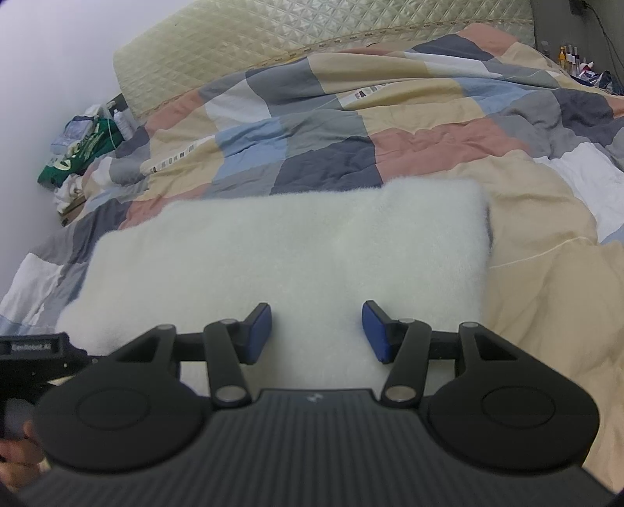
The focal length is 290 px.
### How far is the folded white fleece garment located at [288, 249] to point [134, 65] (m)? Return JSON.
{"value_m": 1.292}

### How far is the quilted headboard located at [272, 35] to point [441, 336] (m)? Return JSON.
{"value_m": 1.122}

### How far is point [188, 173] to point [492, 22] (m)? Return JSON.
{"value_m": 1.205}

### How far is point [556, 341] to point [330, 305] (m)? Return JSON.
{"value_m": 0.158}

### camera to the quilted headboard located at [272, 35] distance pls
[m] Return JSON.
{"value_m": 0.860}

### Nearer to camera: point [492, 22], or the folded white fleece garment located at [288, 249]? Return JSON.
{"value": "folded white fleece garment located at [288, 249]"}

